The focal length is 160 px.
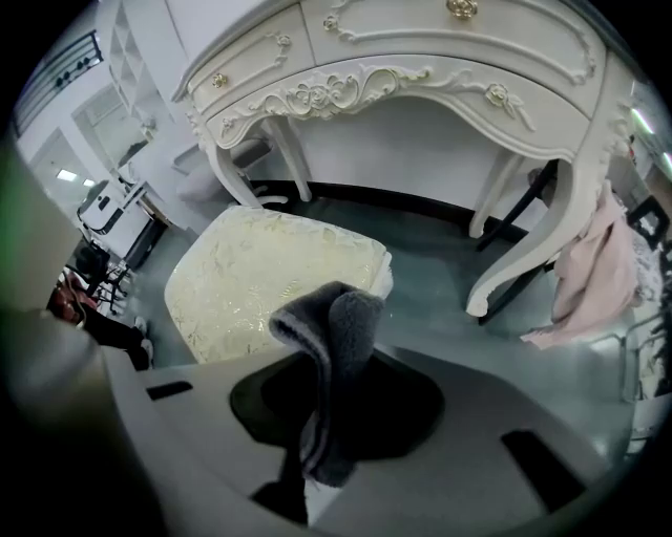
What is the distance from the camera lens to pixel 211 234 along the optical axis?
243mm

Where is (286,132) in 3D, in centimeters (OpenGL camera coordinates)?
(-25.3, 61.4, -59.1)

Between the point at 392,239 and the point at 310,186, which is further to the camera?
the point at 310,186

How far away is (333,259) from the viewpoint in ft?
0.57

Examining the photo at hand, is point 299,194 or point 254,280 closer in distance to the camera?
point 254,280

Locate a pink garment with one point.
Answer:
(593, 262)

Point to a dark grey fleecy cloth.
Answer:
[336,324]

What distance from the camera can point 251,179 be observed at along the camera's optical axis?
3.566 feet

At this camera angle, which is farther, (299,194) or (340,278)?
(299,194)

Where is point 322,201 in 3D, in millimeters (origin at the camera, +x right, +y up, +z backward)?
(-107, 382, -929)

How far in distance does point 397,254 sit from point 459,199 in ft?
1.25

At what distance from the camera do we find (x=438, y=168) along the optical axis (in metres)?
0.52

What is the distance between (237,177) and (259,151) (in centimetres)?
27.5

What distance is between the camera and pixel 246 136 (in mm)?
288

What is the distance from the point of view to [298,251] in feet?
0.60

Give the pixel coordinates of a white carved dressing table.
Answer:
(420, 73)

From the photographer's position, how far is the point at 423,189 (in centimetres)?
63.2

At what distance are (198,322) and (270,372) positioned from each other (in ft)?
0.59

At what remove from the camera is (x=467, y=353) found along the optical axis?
16.25 inches

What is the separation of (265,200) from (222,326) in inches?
37.30
